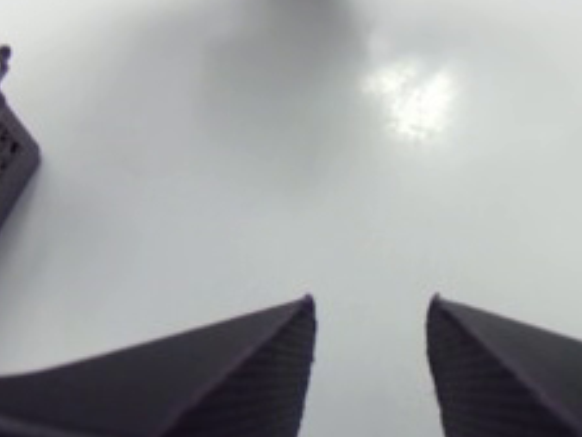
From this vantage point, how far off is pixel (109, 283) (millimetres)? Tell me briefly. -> 198 millimeters or so.
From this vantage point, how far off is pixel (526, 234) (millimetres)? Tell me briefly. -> 196 millimeters or so.
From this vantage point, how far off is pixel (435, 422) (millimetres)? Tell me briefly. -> 176 millimeters or so.
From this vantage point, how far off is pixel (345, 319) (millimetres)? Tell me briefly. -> 190 millimeters or so.
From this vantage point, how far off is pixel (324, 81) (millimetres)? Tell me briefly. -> 223 millimeters or so.
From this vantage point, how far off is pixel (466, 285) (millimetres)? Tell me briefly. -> 191 millimeters or so.
